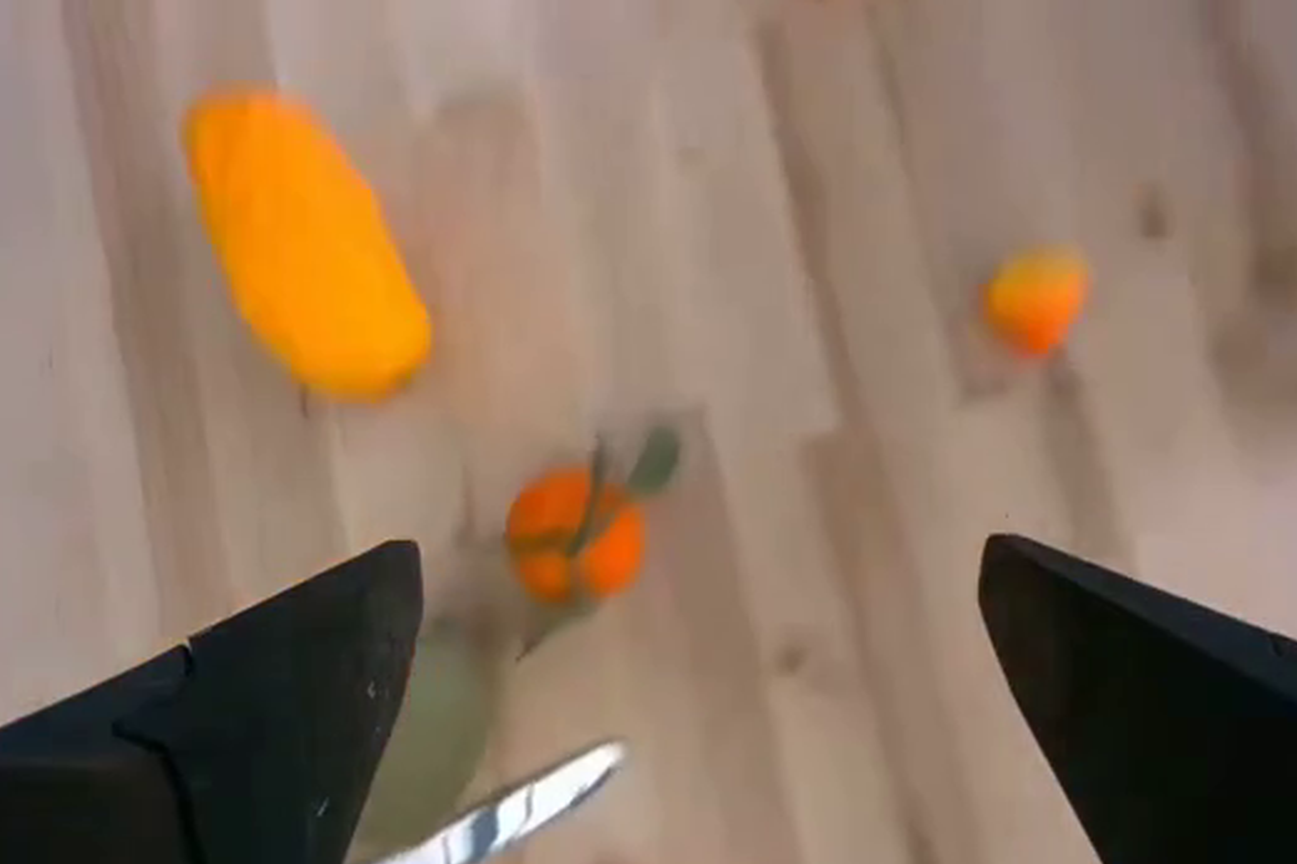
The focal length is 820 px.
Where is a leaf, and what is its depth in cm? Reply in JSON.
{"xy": [653, 474], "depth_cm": 28.3}
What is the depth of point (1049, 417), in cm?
28.2
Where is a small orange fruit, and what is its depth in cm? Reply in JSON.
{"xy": [591, 573], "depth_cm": 25.1}
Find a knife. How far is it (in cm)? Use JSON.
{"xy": [526, 807], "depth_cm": 27.1}
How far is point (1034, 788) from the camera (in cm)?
26.9
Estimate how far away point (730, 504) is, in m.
0.28
